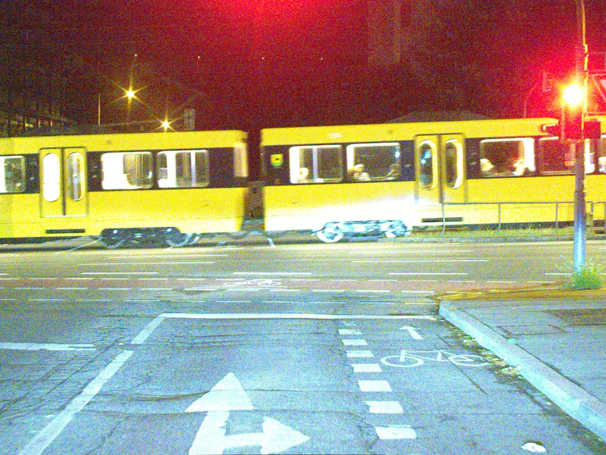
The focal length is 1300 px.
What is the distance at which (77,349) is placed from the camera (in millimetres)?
12457

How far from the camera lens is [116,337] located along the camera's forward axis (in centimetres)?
1354

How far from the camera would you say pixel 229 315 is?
16.2m

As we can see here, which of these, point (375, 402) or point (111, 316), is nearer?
point (375, 402)

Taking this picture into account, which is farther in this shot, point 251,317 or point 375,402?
point 251,317

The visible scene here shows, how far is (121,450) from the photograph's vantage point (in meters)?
7.57

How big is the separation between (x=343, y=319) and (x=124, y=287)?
6272 millimetres

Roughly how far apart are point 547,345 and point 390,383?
209 centimetres

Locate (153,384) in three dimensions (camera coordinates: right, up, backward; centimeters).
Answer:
(-119, -124, -1030)

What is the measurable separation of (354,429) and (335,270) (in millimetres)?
17362

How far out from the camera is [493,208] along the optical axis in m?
37.5

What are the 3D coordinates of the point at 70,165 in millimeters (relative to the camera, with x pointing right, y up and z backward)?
(-6998, 1853, -39025)

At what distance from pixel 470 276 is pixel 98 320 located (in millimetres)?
10426

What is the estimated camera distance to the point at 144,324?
14.9m

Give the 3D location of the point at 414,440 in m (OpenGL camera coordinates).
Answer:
(0.69, -1.31, -8.05)

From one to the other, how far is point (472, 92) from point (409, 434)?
67.6 metres

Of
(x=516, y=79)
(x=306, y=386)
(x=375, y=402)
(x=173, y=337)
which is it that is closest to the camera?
(x=375, y=402)

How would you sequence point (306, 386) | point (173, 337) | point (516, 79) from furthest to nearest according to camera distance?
point (516, 79), point (173, 337), point (306, 386)

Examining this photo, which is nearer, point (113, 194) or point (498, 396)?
point (498, 396)

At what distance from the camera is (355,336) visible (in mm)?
13728

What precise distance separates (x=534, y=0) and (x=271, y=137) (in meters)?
35.1

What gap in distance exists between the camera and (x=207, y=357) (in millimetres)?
11995

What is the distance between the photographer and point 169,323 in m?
14.9
